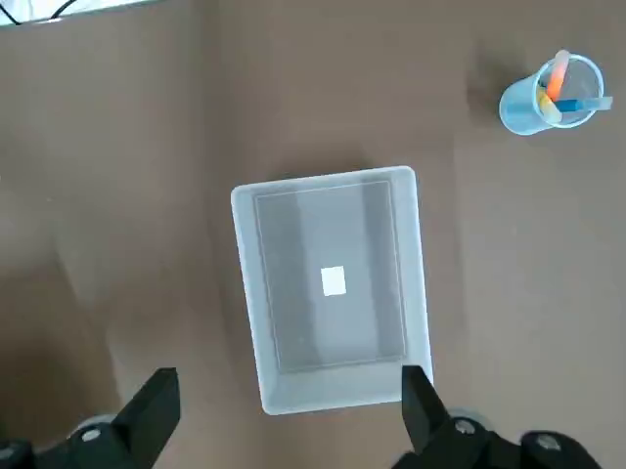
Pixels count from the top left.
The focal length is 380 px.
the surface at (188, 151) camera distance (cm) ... 58.1
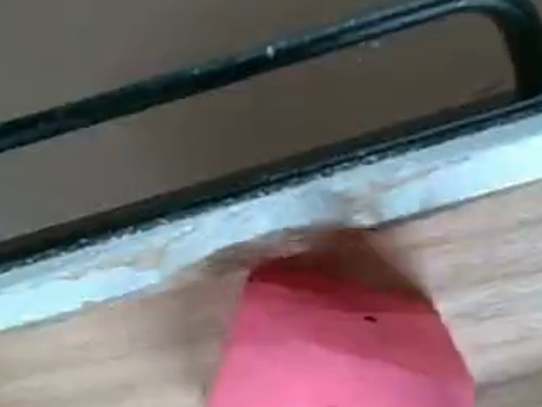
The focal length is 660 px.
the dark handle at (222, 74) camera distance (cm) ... 16.7
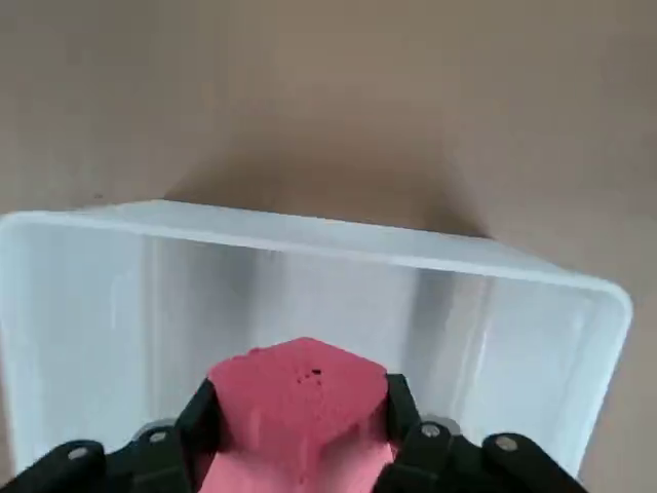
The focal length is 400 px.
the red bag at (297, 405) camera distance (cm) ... 11.9
